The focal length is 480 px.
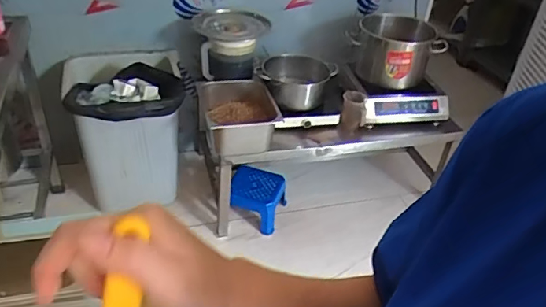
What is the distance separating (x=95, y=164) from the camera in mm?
1697

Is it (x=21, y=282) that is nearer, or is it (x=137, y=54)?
(x=21, y=282)

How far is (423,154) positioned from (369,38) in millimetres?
530

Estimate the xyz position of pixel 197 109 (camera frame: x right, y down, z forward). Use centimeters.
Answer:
(-33.8, -19.8, 212.5)

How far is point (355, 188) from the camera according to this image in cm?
211.6

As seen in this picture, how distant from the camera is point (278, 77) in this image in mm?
1868

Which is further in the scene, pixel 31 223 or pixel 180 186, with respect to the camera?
pixel 180 186

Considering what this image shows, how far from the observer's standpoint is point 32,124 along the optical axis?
1891 mm

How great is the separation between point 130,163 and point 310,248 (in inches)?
29.83

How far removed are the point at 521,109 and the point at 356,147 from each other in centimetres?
151.6

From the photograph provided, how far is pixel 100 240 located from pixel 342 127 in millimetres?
1670

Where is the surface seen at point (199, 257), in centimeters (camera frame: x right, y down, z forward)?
(-4.3, 6.1, 28.0)

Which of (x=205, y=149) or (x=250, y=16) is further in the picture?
(x=205, y=149)

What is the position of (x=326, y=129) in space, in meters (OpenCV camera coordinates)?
(0.209, -0.093, 1.851)

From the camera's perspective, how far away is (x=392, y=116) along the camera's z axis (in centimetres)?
184.9

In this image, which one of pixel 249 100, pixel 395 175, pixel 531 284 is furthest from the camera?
pixel 395 175

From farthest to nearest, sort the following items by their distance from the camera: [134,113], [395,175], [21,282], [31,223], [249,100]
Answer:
[395,175] → [249,100] → [134,113] → [31,223] → [21,282]

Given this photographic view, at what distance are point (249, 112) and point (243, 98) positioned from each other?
0.295ft

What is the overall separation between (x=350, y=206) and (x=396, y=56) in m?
0.650

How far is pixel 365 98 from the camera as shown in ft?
6.138

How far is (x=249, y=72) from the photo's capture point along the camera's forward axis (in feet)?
6.231

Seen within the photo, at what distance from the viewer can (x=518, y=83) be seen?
2.174 meters

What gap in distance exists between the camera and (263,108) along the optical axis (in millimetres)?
1747
